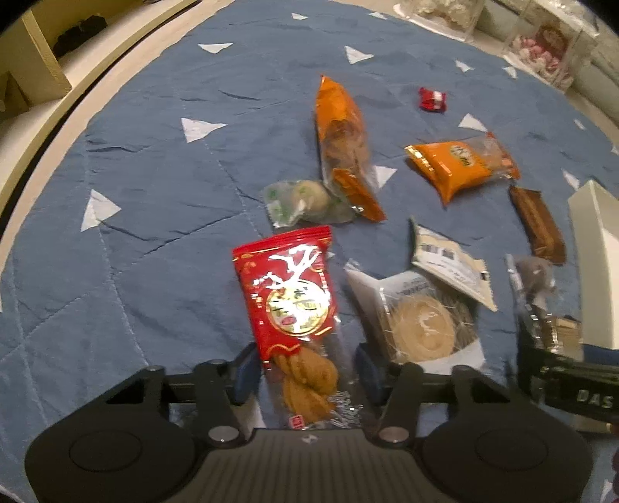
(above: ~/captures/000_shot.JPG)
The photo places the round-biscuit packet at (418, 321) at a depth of 161 mm.
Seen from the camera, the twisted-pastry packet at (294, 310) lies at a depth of 148 mm.
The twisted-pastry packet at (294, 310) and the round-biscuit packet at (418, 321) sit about 73 mm from each other.
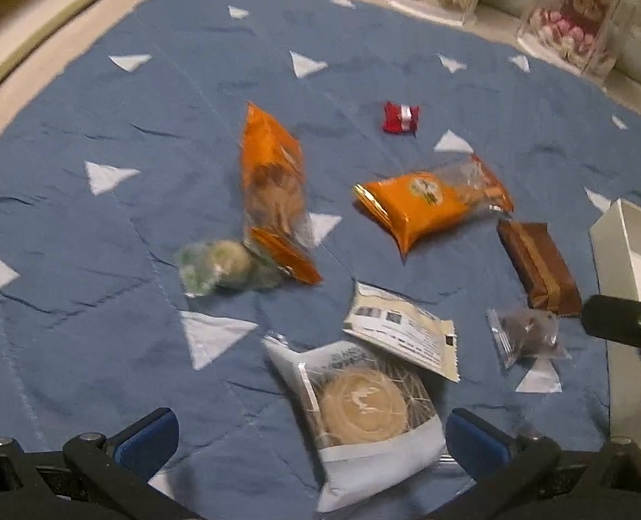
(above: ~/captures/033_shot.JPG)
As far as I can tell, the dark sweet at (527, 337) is 240 mm from the camera.
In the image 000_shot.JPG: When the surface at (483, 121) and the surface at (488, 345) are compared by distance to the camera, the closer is the surface at (488, 345).
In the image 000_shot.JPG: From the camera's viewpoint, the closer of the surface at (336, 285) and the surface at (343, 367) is the surface at (343, 367).
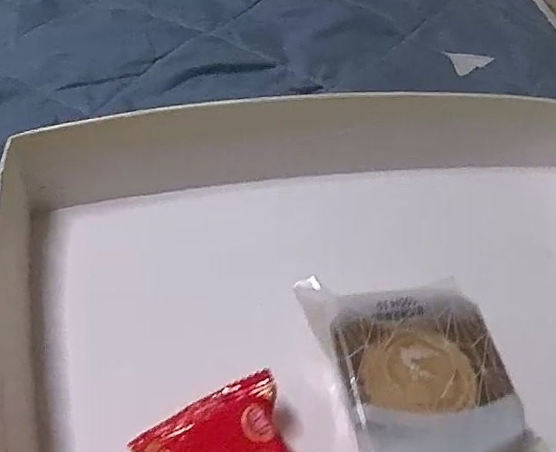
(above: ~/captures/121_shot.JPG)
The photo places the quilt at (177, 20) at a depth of 437 mm.
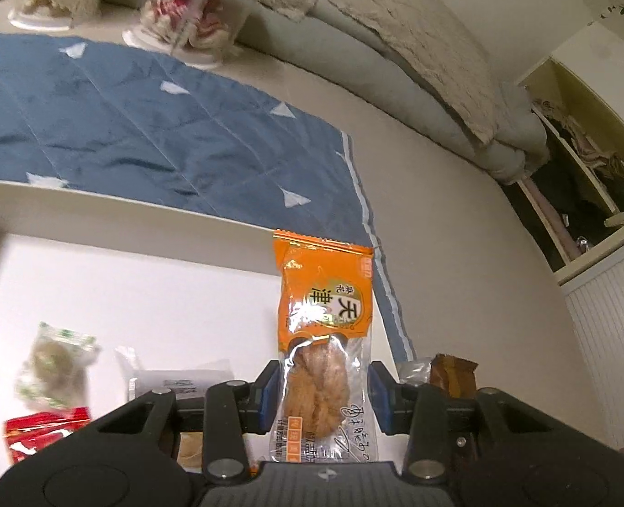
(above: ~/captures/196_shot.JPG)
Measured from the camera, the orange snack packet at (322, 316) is 145 mm away.
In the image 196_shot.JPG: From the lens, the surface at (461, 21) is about 980 mm away.
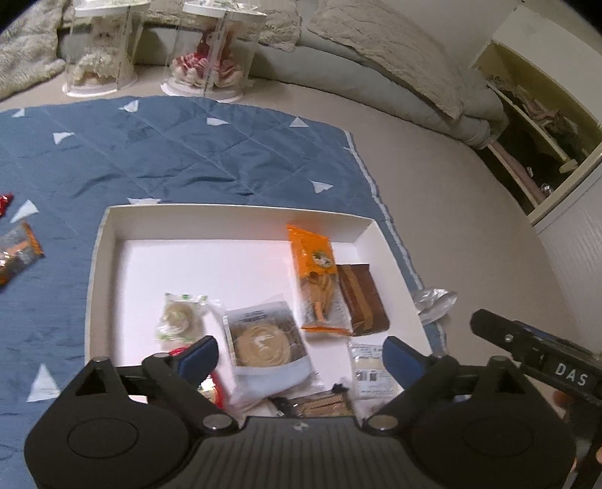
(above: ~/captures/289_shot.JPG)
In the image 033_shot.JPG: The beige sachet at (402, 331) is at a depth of 214 mm.
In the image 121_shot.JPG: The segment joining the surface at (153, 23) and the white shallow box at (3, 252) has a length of 234 mm.
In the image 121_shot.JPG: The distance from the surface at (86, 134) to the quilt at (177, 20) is 174 mm.
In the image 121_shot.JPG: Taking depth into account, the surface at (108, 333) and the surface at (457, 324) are 149 mm apart.
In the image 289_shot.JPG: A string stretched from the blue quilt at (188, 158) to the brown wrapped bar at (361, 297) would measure 303 mm.
